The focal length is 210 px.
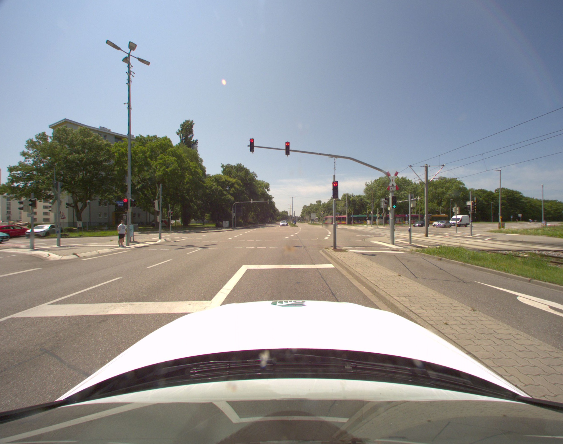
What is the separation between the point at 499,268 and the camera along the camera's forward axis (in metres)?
6.29

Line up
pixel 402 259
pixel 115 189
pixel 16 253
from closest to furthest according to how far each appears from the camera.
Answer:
1. pixel 402 259
2. pixel 16 253
3. pixel 115 189

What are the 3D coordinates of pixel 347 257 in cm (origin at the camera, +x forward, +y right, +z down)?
(762, 225, 133)

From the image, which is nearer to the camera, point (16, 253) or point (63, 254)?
point (63, 254)

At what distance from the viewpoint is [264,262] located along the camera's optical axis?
25.0ft

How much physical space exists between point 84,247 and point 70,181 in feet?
107

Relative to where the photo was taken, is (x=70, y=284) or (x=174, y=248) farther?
(x=174, y=248)

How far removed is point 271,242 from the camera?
1430cm

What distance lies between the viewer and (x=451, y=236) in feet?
70.6

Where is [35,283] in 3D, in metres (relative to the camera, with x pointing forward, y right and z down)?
(5.51, -6.53, 1.63)

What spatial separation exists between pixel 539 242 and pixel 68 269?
27.5 meters

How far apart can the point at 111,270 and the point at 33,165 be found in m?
44.3

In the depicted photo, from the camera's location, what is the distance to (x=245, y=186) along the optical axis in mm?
52904

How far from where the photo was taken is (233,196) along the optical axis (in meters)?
44.1

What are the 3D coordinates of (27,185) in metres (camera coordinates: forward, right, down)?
(32.50, -39.85, -5.41)

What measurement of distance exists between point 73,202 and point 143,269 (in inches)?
1731

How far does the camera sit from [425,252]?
31.1 feet

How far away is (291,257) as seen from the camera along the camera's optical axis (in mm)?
8424

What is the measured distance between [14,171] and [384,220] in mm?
83995

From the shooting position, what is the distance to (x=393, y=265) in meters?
7.00

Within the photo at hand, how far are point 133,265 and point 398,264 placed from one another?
30.6 ft

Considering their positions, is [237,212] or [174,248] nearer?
[174,248]

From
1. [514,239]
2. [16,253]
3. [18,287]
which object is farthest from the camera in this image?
[514,239]
